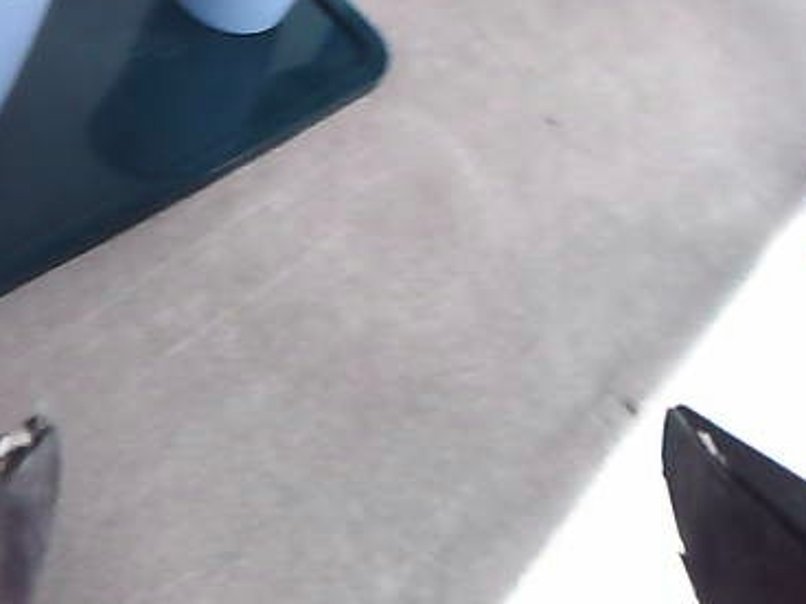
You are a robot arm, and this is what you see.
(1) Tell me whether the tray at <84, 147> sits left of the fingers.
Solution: yes
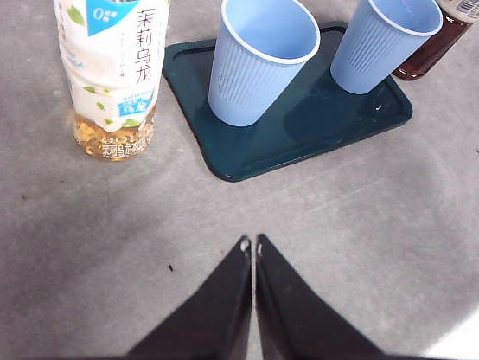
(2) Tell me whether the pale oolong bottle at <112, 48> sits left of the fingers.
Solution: yes
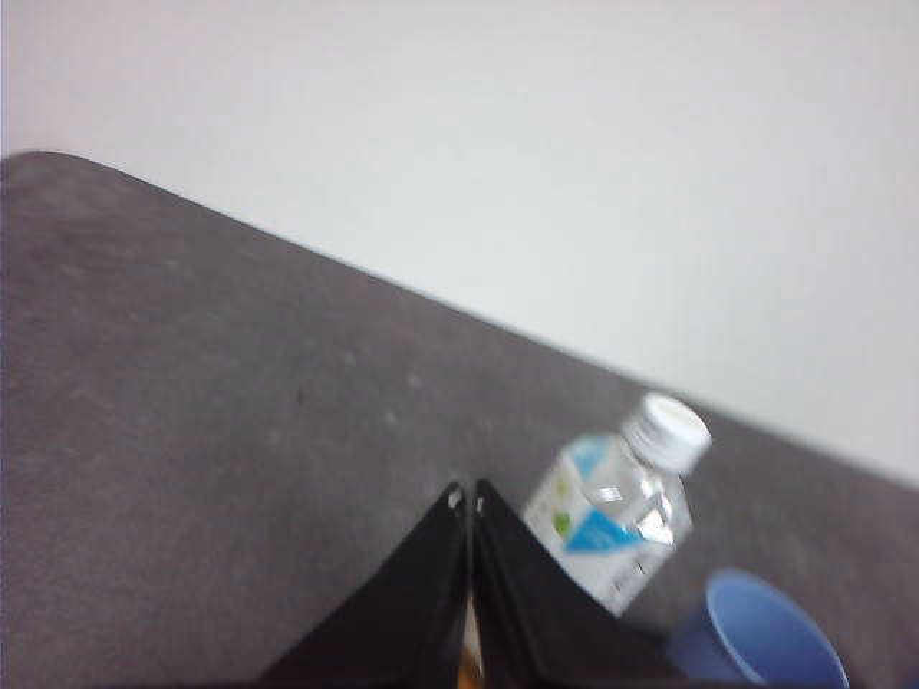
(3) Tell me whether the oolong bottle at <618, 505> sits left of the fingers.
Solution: no
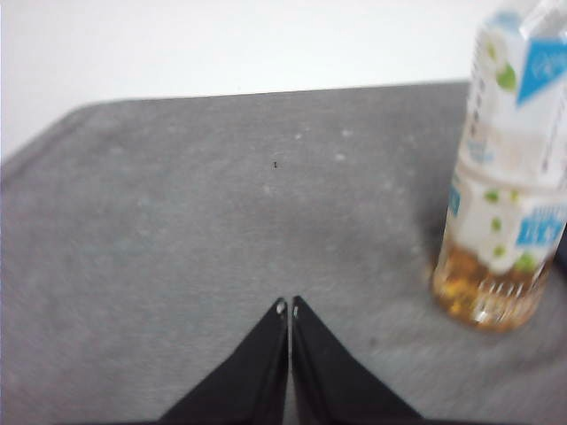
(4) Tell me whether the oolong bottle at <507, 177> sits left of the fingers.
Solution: no
